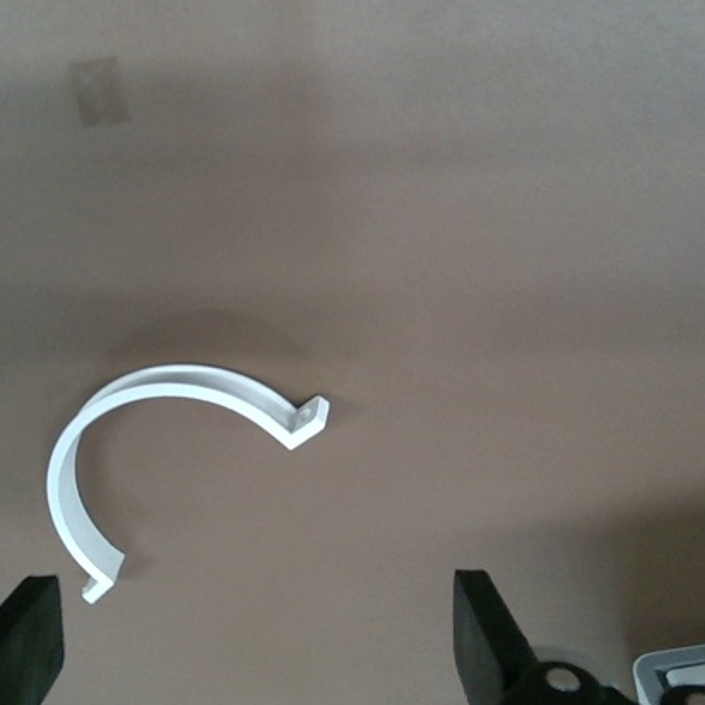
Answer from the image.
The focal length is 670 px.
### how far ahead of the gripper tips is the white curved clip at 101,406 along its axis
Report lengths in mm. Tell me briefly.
Looks like 191 mm.

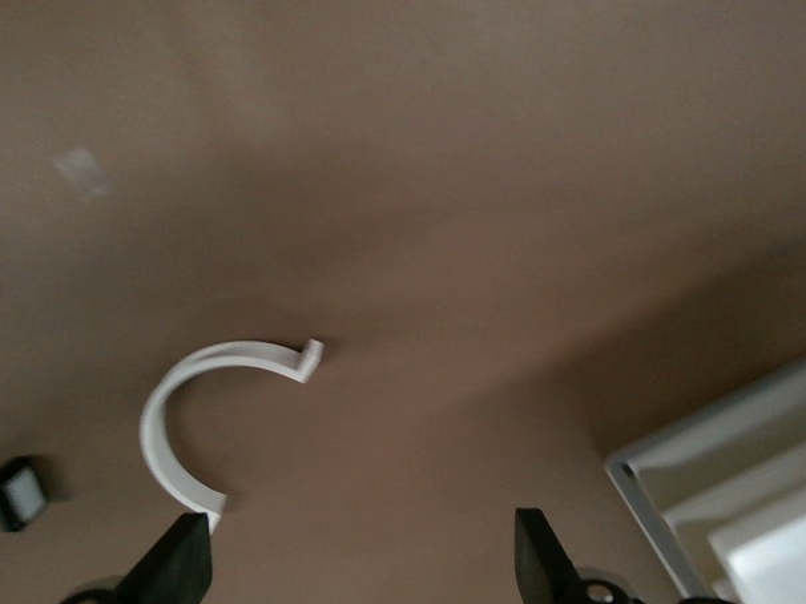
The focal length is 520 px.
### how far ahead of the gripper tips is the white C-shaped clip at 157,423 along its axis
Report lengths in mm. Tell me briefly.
Looks like 237 mm.

